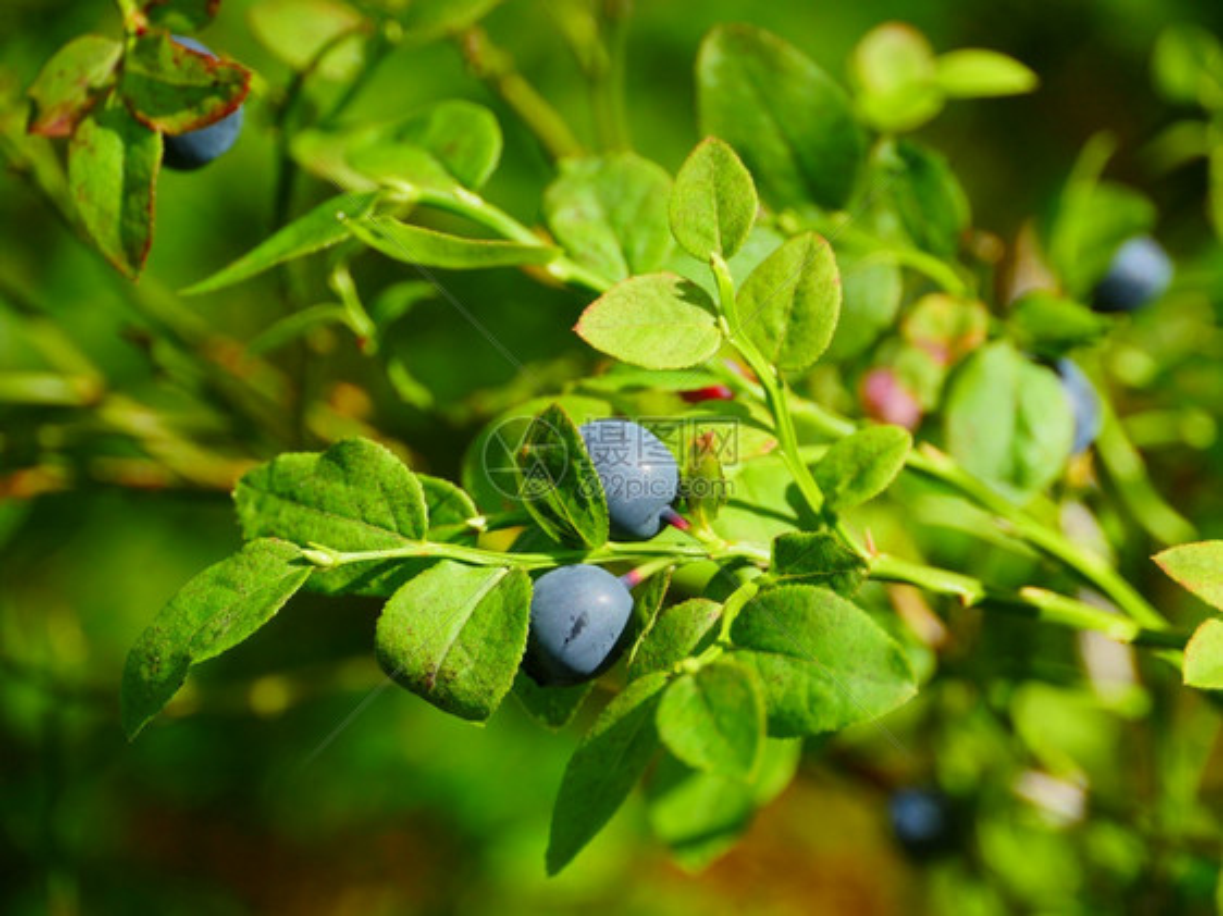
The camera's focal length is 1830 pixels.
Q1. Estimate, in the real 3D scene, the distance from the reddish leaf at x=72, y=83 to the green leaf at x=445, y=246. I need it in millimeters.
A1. 30 mm

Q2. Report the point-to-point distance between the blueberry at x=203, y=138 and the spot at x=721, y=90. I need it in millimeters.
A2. 39 mm

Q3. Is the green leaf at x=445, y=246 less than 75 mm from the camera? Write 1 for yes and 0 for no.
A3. 0

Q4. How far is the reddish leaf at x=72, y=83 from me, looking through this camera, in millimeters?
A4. 125 mm

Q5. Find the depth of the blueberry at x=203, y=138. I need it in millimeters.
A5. 133 mm

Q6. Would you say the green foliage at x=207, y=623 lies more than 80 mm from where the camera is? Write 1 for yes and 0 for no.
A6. 1

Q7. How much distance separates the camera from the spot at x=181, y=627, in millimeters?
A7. 107 mm

